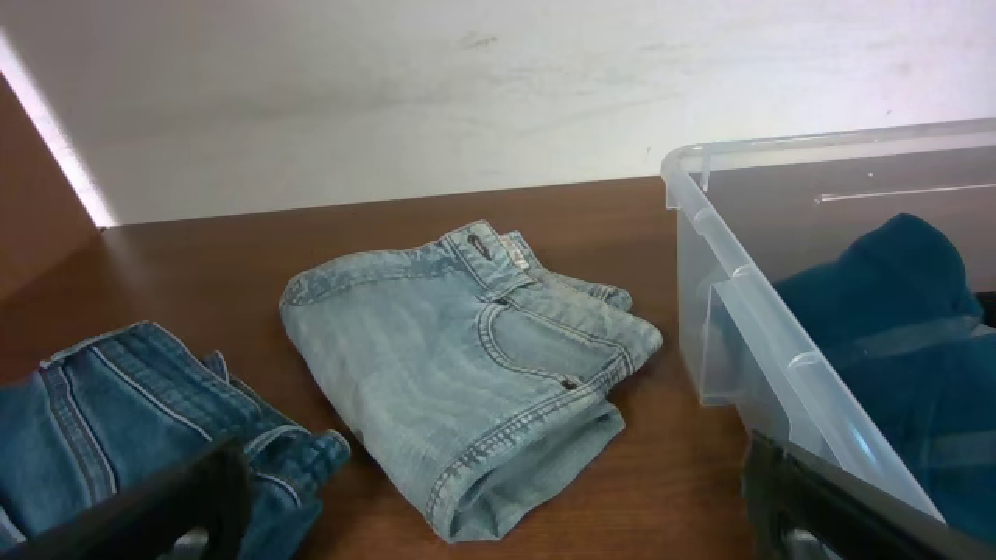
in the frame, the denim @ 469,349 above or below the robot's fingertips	above
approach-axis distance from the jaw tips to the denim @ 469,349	20.9 cm
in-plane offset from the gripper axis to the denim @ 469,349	2.0 cm left, 11.5 cm down
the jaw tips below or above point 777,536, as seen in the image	above
